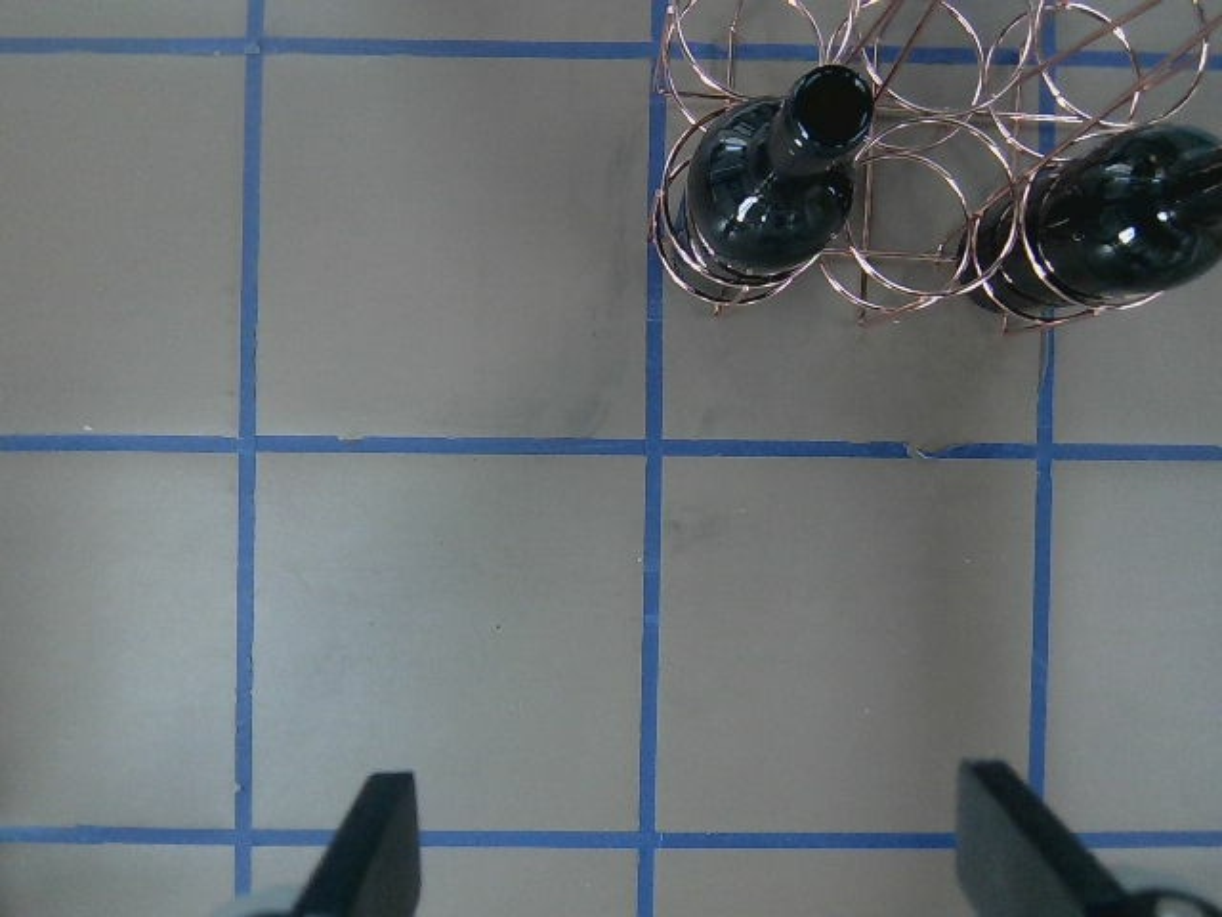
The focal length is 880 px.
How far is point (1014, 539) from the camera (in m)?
0.54
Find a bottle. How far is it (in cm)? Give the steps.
Pixel: (1121, 218)
Opposite edges: (1096, 147), (1117, 302)
Size in the image = sqrt((1117 - 1096)^2 + (302 - 147)^2) = 156 px
Actual size ≈ 7.0 cm
Distance from the camera = focal length * actual size / size in the image = 880 * 7.0 / 156 = 39.5 cm
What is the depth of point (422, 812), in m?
0.54
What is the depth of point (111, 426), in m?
0.53
